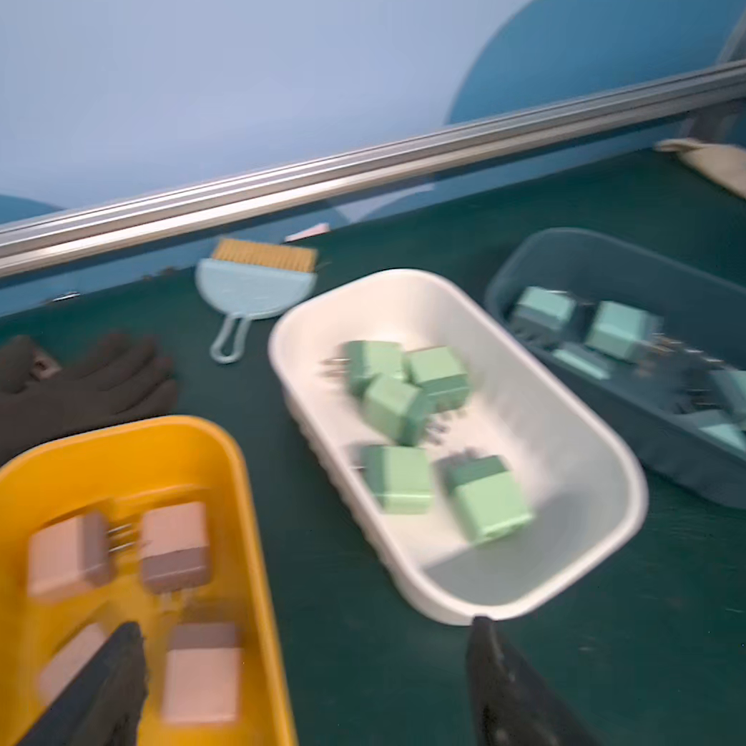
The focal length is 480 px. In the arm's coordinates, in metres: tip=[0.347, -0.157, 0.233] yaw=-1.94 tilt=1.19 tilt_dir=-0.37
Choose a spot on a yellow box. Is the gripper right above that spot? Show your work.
Yellow box: at (103, 442)
Spot straight below the gripper: (308, 731)
Offset right in the image ≈ -0.130 m
Offset up in the image ≈ 0.133 m
Image right, in the arm's axes = (cos(yaw), sin(yaw)) = (cos(-1.94), sin(-1.94)) = (-0.361, -0.933)
Image up, in the arm's axes = (-sin(yaw), cos(yaw)) = (0.933, -0.361)
Move = offset right * image right + offset up * image up = -0.130 * (-0.361, -0.933) + 0.133 * (0.933, -0.361) = (0.171, 0.073) m
New position = tip + move = (0.347, -0.157) + (0.171, 0.073) = (0.518, -0.084) m
Distance to move = sqrt(0.171^2 + 0.073^2) = 0.186 m
Lined up (within 0.02 m)? 0.186 >= 0.02, so no
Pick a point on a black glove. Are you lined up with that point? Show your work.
Black glove: at (74, 386)
Spot straight below the gripper: (308, 731)
Offset right in the image ≈ -0.183 m
Offset up in the image ≈ 0.202 m
Image right, in the arm's axes = (cos(yaw), sin(yaw)) = (cos(-1.94), sin(-1.94)) = (-0.361, -0.933)
Image up, in the arm's axes = (-sin(yaw), cos(yaw)) = (0.933, -0.361)
Move = offset right * image right + offset up * image up = -0.183 * (-0.361, -0.933) + 0.202 * (0.933, -0.361) = (0.255, 0.098) m
New position = tip + move = (0.347, -0.157) + (0.255, 0.098) = (0.602, -0.059) m
Distance to move = sqrt(0.255^2 + 0.098^2) = 0.273 m
Lined up (within 0.02 m)? 0.273 >= 0.02, so no
